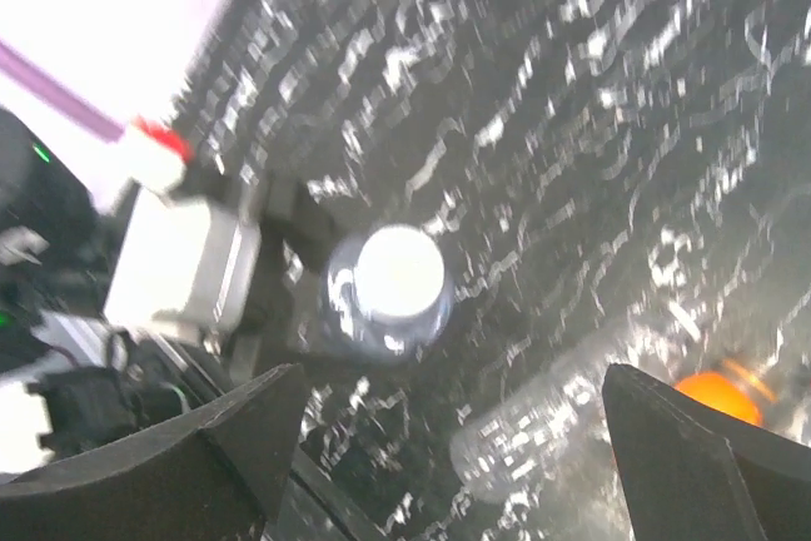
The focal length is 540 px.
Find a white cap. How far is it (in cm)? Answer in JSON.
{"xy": [398, 274], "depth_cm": 19.9}
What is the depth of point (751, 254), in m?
0.390
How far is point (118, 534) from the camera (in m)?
0.069
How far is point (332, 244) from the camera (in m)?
0.289
